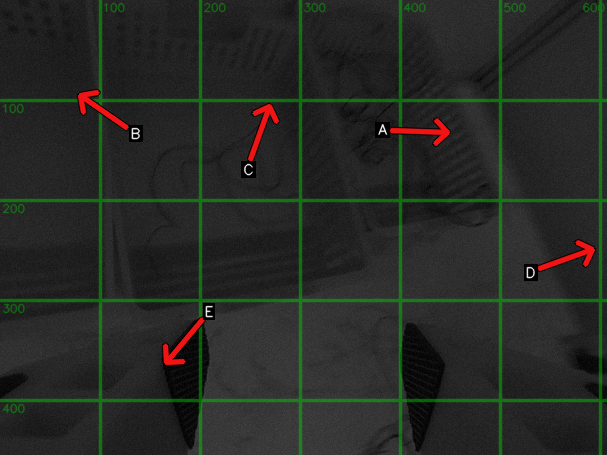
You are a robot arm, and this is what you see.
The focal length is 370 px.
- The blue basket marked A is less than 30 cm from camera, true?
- No.
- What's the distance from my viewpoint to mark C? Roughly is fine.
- 46 cm.
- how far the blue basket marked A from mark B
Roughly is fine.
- 44 cm.
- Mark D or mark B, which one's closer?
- Mark B.
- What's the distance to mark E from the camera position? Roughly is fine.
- 7 cm.
